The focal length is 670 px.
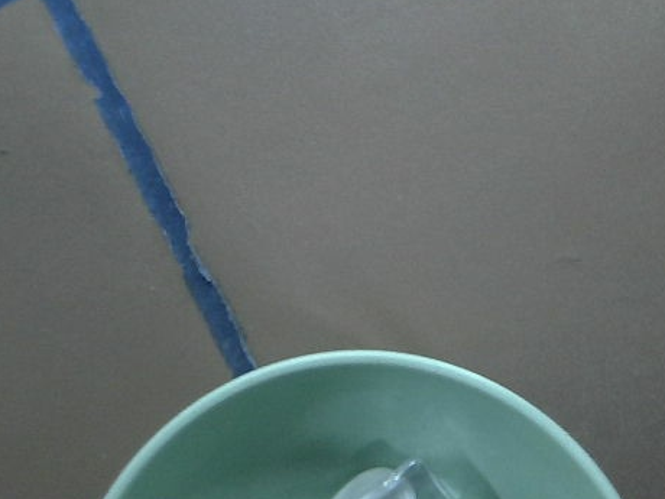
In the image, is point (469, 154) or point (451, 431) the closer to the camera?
point (451, 431)

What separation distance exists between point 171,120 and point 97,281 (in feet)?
0.183

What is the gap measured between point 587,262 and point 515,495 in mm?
76

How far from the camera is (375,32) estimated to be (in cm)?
21.7

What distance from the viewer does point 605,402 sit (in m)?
0.209

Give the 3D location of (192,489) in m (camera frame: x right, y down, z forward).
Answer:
(-0.036, 0.062, 0.172)

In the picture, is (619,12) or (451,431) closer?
(451,431)

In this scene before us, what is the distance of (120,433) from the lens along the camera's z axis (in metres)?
0.203

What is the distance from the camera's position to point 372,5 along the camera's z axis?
0.716 ft

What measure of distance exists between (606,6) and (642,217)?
0.232 feet

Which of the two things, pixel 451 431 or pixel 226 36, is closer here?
pixel 451 431

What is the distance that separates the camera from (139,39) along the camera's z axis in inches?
8.46

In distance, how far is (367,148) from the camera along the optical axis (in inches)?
8.42

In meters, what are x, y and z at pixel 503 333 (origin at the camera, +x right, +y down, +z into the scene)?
(0.053, 0.026, 0.210)

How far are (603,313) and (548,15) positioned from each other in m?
0.098

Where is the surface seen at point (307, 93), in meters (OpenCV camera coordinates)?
(-0.008, -0.051, 0.215)

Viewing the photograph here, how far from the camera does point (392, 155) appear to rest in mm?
214

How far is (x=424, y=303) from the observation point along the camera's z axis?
0.689ft

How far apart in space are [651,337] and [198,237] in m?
0.145

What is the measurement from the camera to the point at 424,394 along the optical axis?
16.6cm

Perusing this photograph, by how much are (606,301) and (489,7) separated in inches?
4.01
